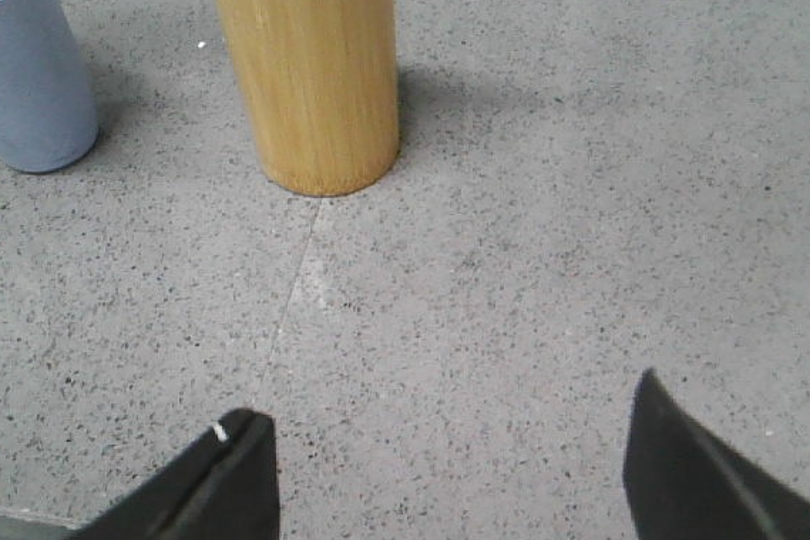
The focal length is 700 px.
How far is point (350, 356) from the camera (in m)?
0.321
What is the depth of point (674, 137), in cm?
40.4
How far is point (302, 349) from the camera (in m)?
0.323
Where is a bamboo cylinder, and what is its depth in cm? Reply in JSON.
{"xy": [303, 6], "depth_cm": 28.4}
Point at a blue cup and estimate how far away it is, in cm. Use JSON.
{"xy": [37, 100], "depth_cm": 34.9}
